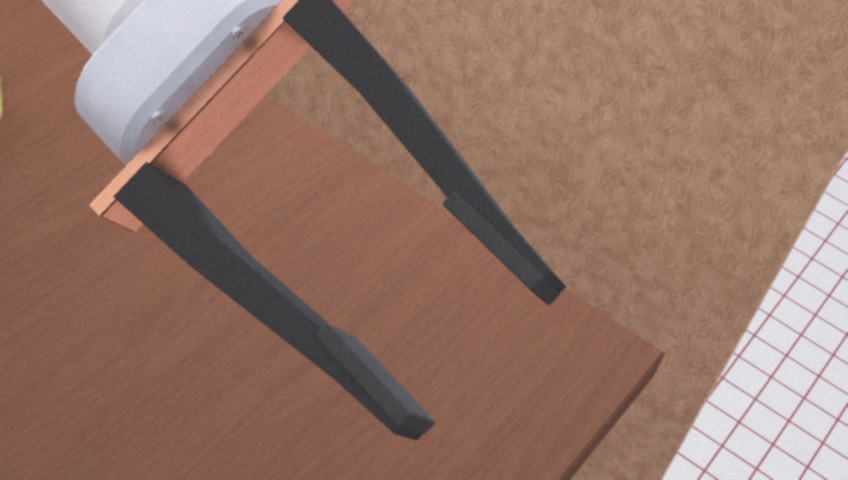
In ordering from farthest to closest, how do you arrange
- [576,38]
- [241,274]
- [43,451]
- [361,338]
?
[576,38], [361,338], [43,451], [241,274]

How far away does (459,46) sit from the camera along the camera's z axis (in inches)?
48.77

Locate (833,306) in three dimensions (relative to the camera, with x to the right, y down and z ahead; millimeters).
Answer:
(600, 97, 1972)

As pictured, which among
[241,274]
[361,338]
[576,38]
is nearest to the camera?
[241,274]

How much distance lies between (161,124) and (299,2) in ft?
0.180

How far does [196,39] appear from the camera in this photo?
1.283 feet

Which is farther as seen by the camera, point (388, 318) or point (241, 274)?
point (388, 318)

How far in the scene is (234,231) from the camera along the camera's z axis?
0.885 m

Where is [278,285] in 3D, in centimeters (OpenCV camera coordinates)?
(-4.2, 1.3, 38.8)

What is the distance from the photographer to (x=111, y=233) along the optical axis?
864 mm

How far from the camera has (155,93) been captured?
39.2 centimetres

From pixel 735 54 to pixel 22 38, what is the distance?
21.50 inches

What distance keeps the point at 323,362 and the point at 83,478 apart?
416mm

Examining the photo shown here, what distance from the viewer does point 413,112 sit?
37.7 centimetres

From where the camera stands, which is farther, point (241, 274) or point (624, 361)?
point (624, 361)

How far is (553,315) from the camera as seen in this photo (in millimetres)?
886

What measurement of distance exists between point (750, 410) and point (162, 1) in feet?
5.023

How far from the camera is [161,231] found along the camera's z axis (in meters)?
0.390

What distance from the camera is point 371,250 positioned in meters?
0.896

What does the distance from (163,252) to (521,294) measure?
9.26 inches

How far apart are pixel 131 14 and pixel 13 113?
1.819 ft

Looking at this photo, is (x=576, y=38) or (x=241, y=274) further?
(x=576, y=38)

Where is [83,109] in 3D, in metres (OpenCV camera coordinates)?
(-0.103, -0.039, 0.406)
